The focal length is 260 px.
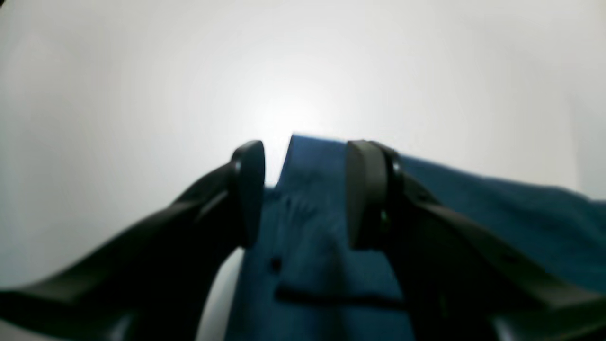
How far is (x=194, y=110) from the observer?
21.3cm

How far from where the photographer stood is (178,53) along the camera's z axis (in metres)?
0.228

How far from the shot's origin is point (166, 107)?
0.694 feet

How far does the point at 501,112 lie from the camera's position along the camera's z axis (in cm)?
22.9

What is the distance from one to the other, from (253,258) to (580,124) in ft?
1.008

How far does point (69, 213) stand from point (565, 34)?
491mm

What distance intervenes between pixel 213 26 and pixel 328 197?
0.197m

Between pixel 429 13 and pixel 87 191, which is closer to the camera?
pixel 87 191

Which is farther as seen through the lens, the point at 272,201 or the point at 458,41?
the point at 458,41

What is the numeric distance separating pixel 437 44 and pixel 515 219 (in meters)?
0.178

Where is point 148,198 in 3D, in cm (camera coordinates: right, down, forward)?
(-11.8, 1.8, 18.9)

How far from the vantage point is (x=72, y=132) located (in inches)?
7.79

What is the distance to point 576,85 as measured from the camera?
24.5 cm

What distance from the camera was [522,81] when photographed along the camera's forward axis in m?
0.244

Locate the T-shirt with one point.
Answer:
(312, 265)

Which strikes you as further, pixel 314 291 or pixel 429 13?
pixel 429 13

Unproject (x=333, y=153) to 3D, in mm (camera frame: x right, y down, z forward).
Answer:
(19, -14, 190)

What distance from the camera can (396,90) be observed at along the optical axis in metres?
0.233
